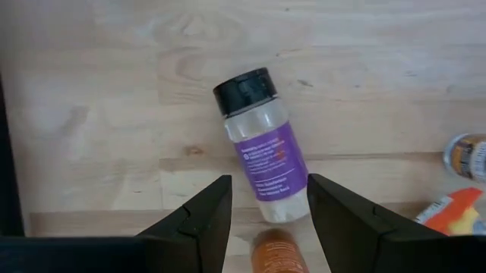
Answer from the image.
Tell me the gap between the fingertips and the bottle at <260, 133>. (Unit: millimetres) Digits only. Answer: 67
